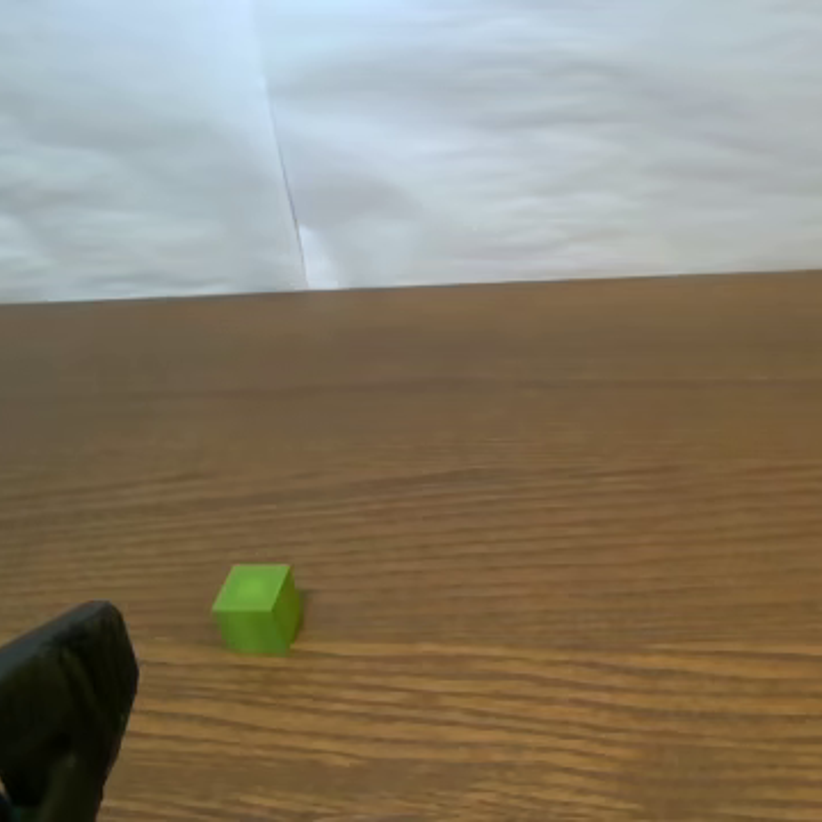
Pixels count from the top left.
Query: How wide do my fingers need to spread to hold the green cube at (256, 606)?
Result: Roughly 3.7 cm
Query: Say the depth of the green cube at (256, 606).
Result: Roughly 30.8 cm
